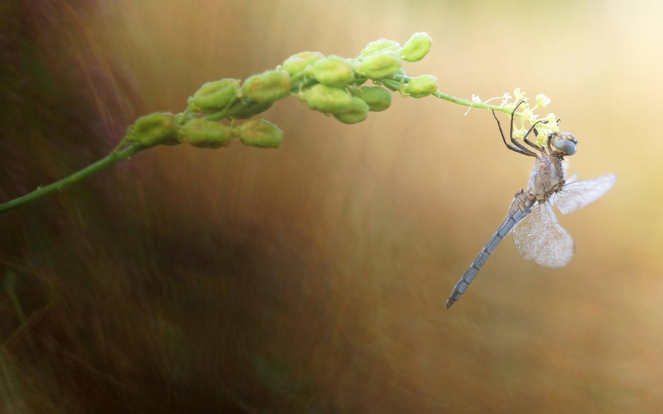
In this picture, how far from the camera is the dragonfly?
A. 0.100 m B. 0.146 m
A
